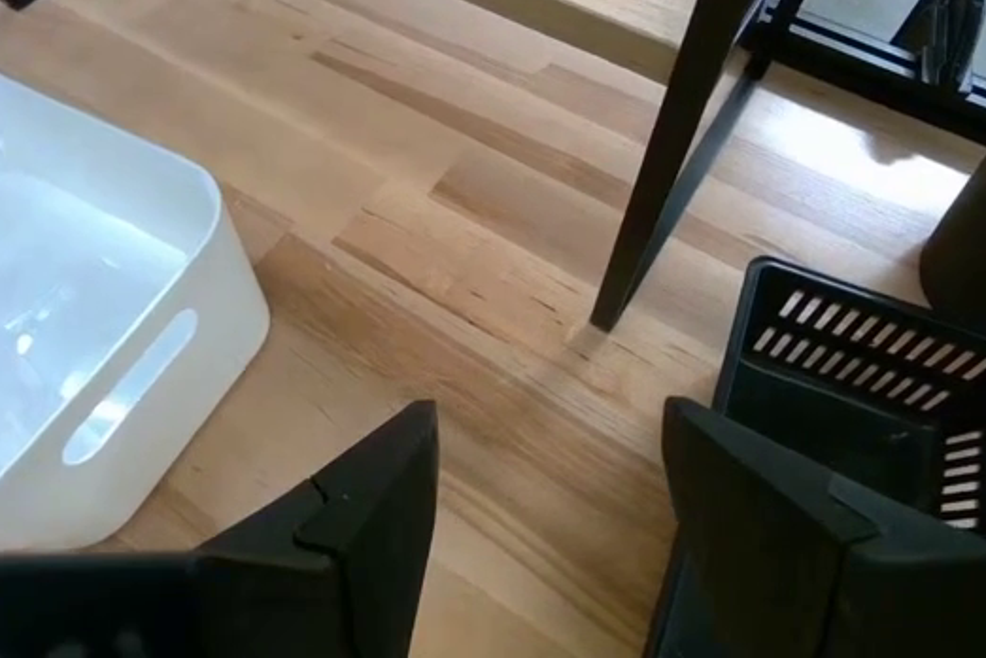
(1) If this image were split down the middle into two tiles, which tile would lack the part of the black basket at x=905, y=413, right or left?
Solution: left
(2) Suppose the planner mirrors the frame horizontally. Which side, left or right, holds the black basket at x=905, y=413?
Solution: left
